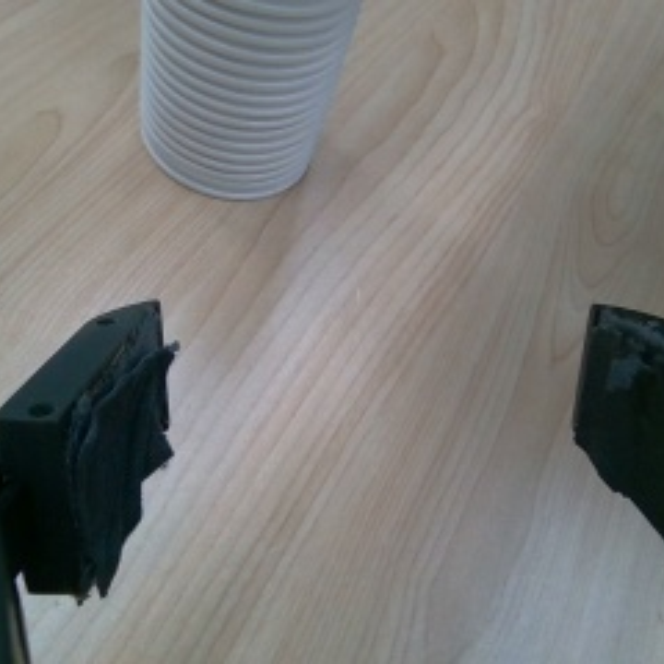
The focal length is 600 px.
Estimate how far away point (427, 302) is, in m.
0.237
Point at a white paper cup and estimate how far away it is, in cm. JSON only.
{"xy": [242, 56], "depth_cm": 18.5}
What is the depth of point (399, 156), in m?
0.275
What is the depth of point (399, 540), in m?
0.189
